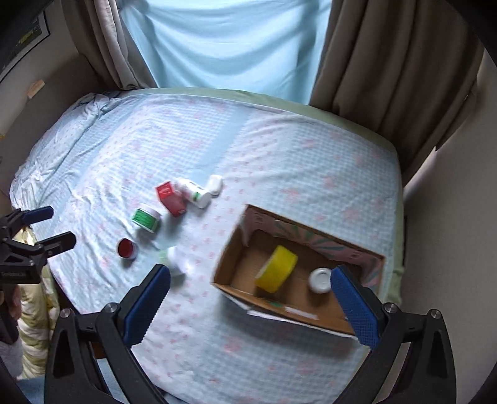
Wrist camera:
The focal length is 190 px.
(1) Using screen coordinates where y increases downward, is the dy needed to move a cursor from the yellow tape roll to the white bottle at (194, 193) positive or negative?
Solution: Negative.
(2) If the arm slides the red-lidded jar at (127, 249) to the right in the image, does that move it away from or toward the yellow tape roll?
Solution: Toward.
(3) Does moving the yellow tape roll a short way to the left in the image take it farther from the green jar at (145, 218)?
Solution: No.
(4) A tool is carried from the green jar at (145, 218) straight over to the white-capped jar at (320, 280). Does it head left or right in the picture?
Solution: Right.
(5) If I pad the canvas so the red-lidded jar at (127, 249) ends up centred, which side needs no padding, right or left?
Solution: Right.
